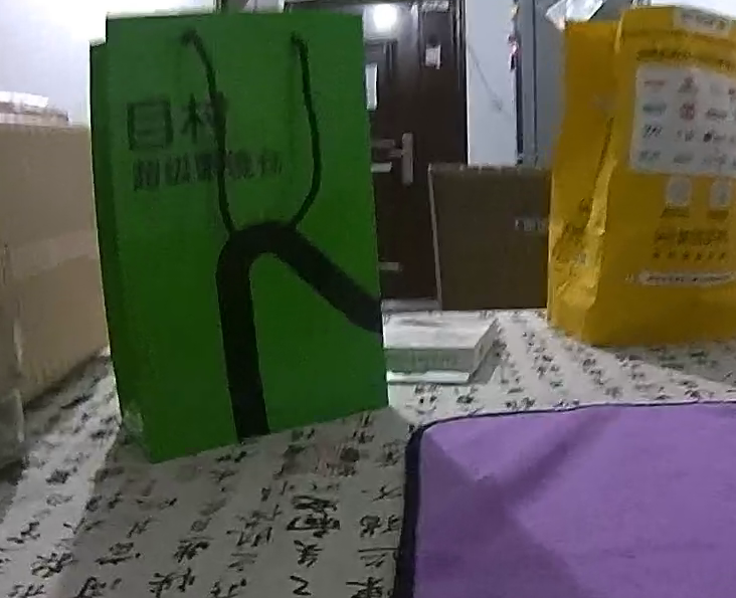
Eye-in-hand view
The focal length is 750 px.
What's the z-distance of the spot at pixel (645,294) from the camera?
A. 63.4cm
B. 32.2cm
A
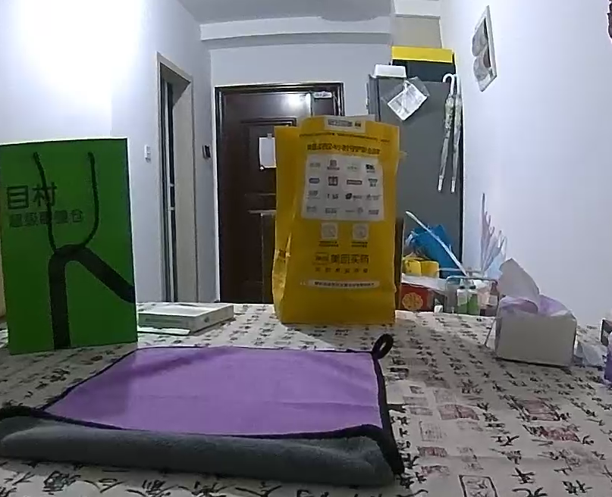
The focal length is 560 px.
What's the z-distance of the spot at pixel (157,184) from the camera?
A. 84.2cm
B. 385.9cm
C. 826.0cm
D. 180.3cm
B
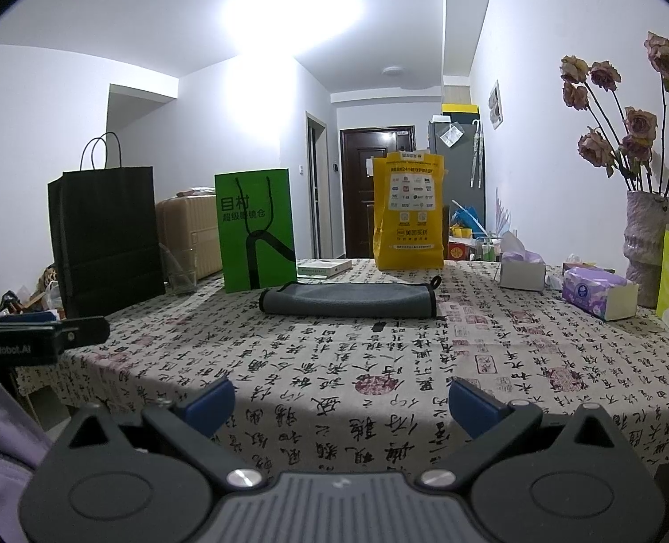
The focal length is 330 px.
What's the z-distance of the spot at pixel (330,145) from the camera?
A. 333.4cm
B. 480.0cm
B
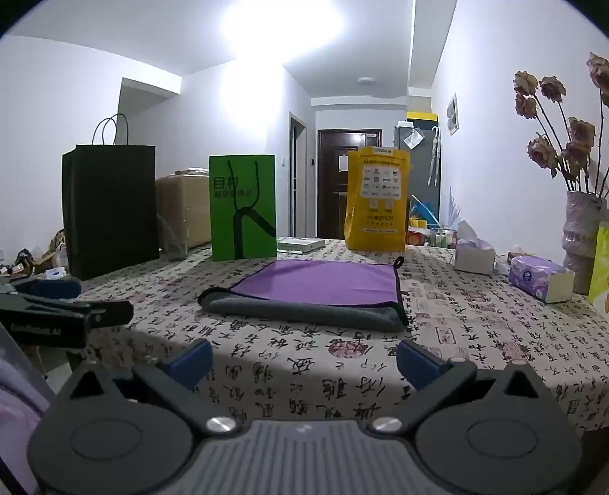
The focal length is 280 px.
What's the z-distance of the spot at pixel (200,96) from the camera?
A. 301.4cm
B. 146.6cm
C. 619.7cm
A
